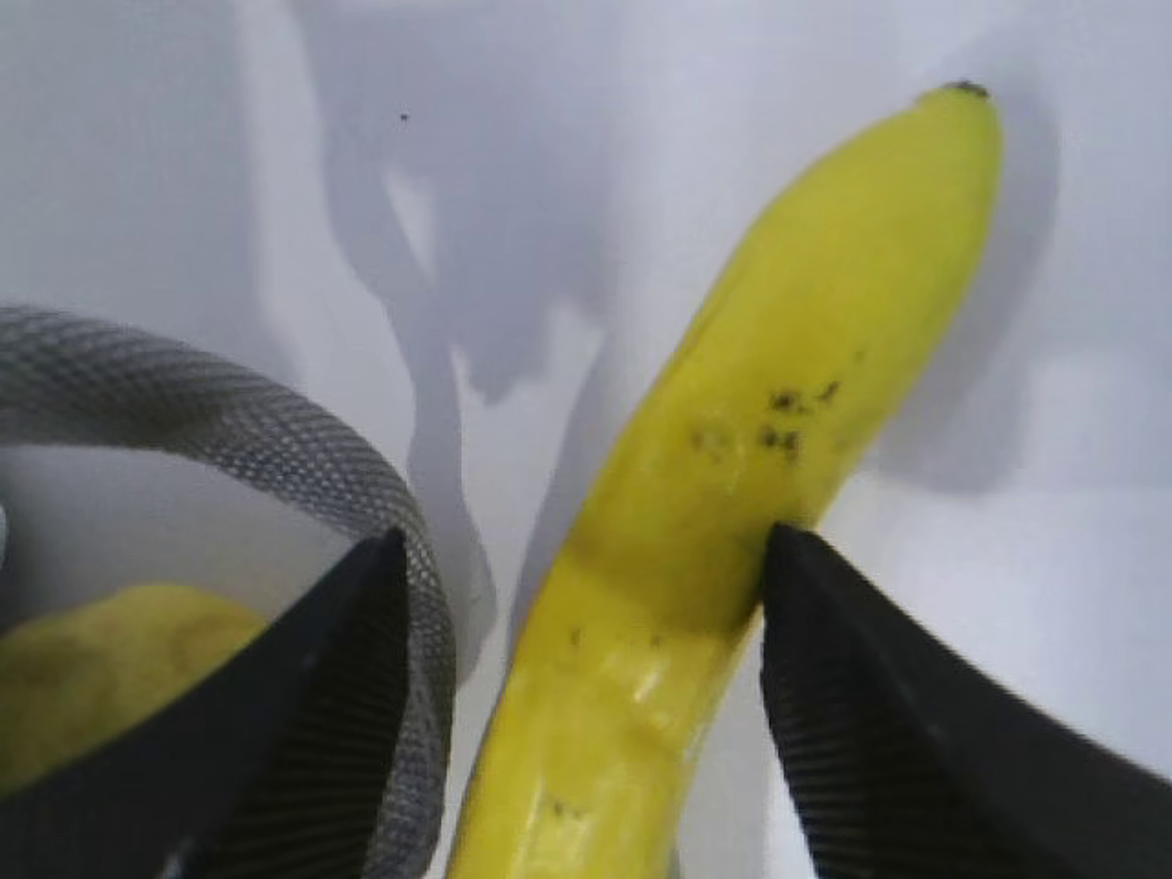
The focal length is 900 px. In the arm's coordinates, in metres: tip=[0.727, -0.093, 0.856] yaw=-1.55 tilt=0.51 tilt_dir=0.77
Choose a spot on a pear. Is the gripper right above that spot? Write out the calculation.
Pear: at (92, 661)
Where the gripper would land: (608, 574)
Gap right in the picture ~ -0.084 m
Gap up in the picture ~ -0.018 m
Picture right, in the arm's axes = (cos(yaw), sin(yaw)) = (cos(-1.55), sin(-1.55)) = (0.021, -1.000)
Picture up, in the arm's axes = (-sin(yaw), cos(yaw)) = (1.000, 0.021)
Move = gap right * picture right + gap up * picture up = -0.084 * (0.021, -1.000) + (-0.018) * (1.000, 0.021) = (-0.020, 0.084) m
Goal = tip + move = (0.727, -0.093) + (-0.020, 0.084) = (0.707, -0.009) m
Length of the move = sqrt((-0.020)**2 + 0.084**2) = 0.086 m
Lined up (within 0.02 m)? 0.086 >= 0.02, so no
